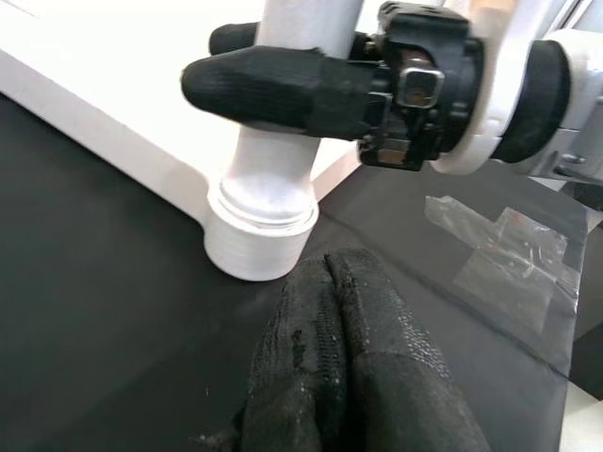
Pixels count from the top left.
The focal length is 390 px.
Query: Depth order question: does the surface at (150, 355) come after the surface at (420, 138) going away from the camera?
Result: Yes
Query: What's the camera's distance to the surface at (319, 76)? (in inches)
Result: 4.6 inches
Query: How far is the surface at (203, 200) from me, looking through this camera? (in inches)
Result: 9.1 inches
